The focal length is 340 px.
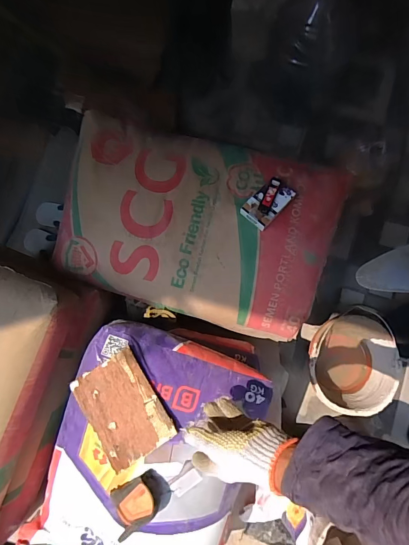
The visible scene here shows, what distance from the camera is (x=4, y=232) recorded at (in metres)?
1.558

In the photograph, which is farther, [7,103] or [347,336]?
[7,103]

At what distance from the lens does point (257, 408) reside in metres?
0.591

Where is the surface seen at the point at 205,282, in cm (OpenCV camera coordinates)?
(0.1, 1.8, 64.5)

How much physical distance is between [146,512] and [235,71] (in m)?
1.176

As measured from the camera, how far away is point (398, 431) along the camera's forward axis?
3.179ft

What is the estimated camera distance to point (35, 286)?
1.843 feet

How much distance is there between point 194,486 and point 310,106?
103.1cm

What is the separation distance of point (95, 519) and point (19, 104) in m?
1.236

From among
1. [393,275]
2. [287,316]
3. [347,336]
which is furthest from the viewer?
[347,336]

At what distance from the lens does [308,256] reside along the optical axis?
646mm

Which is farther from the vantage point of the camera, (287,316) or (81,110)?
(81,110)

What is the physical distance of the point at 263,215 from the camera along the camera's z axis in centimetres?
60.7

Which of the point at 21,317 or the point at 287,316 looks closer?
the point at 21,317

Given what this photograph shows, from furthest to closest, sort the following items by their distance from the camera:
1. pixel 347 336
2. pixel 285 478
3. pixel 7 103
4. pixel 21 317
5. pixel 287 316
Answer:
1. pixel 7 103
2. pixel 347 336
3. pixel 287 316
4. pixel 21 317
5. pixel 285 478

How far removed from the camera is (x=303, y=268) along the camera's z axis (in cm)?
64.7

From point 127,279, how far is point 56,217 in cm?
56.0

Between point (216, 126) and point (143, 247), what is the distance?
29.27 inches

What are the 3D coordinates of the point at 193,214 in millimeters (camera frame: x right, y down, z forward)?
(-20, -112, 651)

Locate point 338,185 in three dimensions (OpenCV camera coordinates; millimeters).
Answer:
(263, -171, 663)

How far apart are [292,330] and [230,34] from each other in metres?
0.927

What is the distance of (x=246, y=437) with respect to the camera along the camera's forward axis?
1.297 ft

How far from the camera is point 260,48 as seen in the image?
3.579ft
